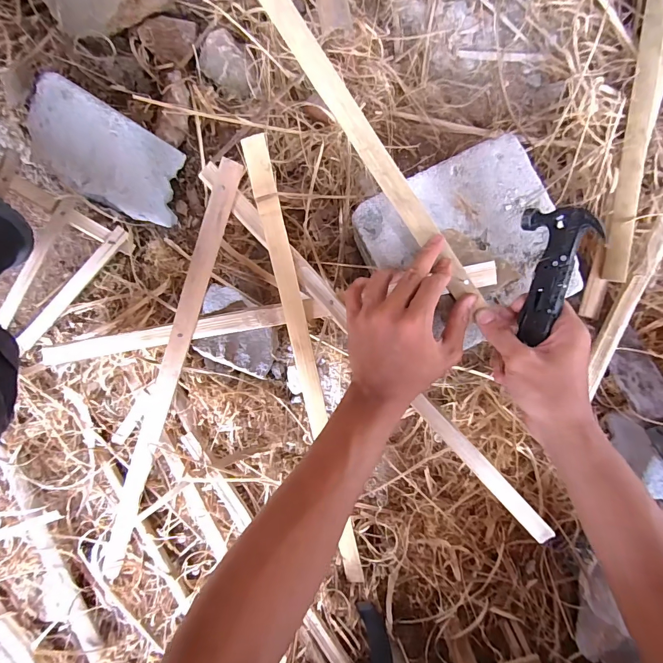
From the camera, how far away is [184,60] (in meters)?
0.487

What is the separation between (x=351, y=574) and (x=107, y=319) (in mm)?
437

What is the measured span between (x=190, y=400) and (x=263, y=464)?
121 millimetres

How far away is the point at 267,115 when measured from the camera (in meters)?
0.485

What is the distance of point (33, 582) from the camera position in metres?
0.463

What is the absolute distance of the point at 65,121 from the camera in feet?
1.364

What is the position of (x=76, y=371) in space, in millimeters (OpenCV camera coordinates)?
(-320, 51, 473)

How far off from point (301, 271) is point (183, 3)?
42.3cm

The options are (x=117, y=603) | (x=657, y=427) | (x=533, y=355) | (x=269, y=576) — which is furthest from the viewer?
(x=117, y=603)

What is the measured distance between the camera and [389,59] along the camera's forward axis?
1.692 ft

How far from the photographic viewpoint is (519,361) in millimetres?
321

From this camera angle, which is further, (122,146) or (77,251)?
(77,251)

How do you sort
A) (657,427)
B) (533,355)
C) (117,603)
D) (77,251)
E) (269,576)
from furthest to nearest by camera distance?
(77,251)
(117,603)
(657,427)
(533,355)
(269,576)

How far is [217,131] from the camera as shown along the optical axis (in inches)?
20.15

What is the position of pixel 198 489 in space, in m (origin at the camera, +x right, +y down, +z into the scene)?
(-0.163, 0.193, 0.463)

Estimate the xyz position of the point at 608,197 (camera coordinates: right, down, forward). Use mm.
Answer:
(320, -155, 437)

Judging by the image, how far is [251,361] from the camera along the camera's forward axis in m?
0.434

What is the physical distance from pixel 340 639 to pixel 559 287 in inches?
18.54

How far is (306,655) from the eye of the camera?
45.5cm

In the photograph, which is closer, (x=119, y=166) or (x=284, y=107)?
(x=119, y=166)

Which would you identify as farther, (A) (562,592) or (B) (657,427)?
(A) (562,592)

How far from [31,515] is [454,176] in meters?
0.638

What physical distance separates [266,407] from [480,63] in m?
0.537
